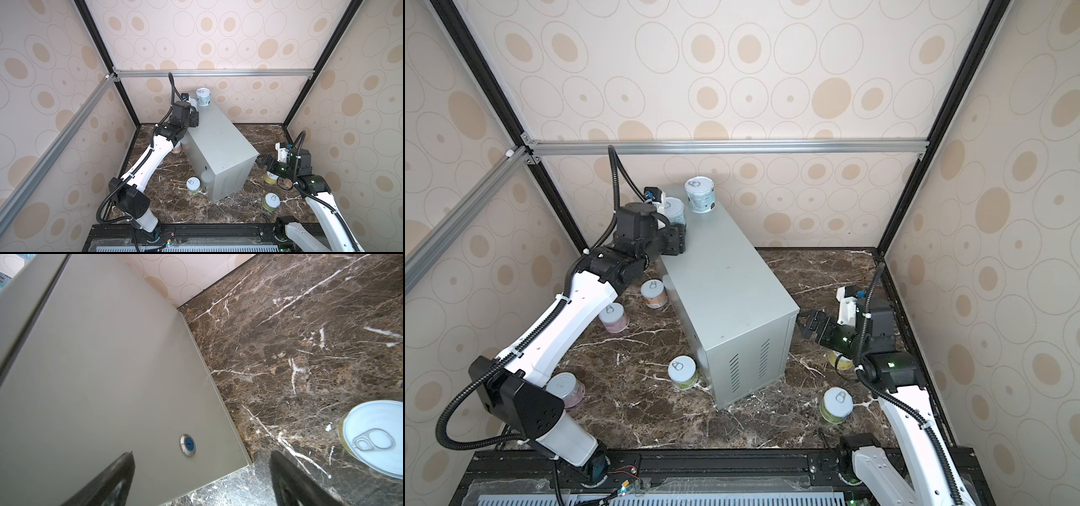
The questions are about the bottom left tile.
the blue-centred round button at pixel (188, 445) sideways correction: Left 1.5 cm.
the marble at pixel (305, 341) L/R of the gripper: Right.
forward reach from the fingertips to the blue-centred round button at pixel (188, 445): 6.0 cm.
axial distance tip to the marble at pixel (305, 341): 22.0 cm.
